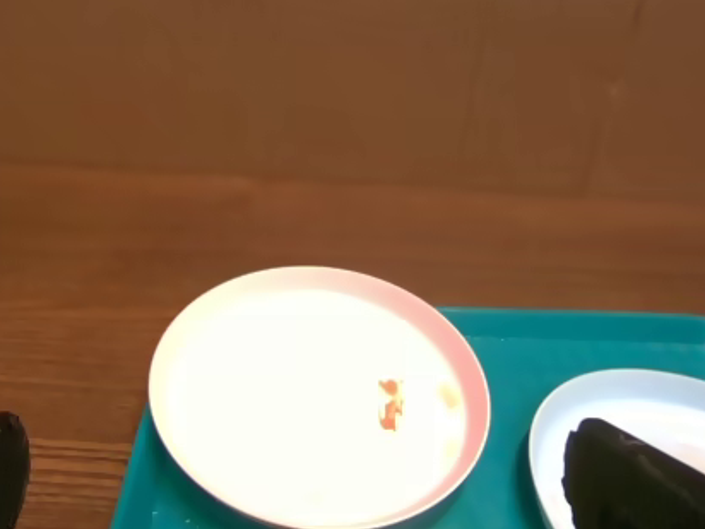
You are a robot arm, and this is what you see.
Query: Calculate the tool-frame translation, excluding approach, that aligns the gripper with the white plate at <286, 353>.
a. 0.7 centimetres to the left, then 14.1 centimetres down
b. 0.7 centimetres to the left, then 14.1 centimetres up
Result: a. 0.7 centimetres to the left, then 14.1 centimetres down
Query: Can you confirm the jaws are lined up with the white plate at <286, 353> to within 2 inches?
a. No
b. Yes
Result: a. No
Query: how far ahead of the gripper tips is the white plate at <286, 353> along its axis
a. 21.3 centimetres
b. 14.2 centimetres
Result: a. 21.3 centimetres
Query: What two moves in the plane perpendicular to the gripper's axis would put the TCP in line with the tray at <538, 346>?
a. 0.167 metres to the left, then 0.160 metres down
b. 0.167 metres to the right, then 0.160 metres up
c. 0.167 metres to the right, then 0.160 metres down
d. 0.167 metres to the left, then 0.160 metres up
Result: c. 0.167 metres to the right, then 0.160 metres down
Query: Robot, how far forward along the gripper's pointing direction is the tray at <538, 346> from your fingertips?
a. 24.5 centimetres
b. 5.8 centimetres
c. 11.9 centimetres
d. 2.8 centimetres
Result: a. 24.5 centimetres
